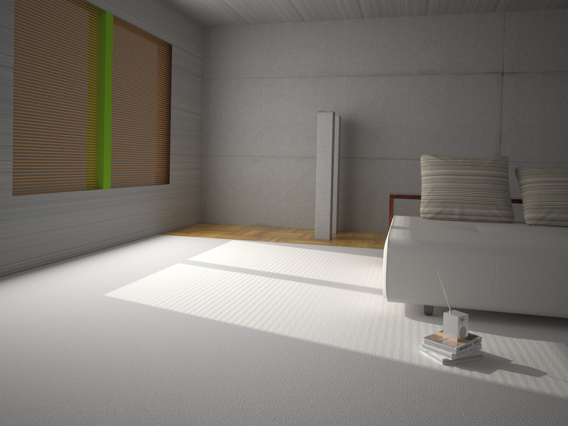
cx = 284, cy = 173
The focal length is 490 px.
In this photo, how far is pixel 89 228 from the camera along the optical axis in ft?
16.9

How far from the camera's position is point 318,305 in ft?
11.4

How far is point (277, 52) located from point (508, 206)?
4412 mm

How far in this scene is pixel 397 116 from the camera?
7.11 metres

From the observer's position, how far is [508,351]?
2.68 metres

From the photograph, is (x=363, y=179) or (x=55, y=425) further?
(x=363, y=179)

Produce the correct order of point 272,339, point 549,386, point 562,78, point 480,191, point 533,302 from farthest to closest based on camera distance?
point 562,78 → point 480,191 → point 533,302 → point 272,339 → point 549,386

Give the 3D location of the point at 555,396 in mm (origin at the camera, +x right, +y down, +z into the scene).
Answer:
(1194, 981, 2156)

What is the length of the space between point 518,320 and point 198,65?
591 cm

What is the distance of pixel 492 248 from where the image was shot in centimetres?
312

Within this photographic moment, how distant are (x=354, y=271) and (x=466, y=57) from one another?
3.90 meters

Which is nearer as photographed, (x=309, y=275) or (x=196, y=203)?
(x=309, y=275)

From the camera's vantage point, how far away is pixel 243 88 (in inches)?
302

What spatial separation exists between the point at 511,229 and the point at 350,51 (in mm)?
4152

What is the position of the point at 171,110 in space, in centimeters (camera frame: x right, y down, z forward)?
(-157, -88, 682)

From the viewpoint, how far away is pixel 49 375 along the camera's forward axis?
224 centimetres

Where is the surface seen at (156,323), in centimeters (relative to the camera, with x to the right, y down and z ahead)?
(-78, 92, 299)

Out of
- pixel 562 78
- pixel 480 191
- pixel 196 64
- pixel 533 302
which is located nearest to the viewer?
pixel 533 302

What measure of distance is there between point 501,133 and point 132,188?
4.96 m

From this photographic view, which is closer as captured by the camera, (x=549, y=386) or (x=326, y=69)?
(x=549, y=386)

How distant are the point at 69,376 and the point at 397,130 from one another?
18.9ft

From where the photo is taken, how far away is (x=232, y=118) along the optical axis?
7.74m

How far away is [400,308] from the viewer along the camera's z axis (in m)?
3.43
